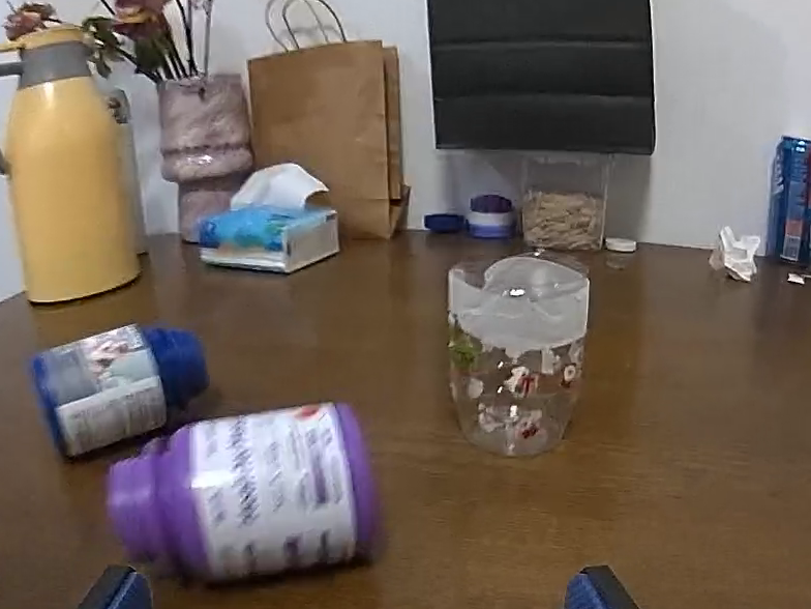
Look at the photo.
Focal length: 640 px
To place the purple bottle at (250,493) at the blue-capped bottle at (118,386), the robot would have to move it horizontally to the left in the image.
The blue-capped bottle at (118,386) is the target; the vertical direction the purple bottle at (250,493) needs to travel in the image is up.
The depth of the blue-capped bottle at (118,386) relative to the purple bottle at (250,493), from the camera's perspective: farther.
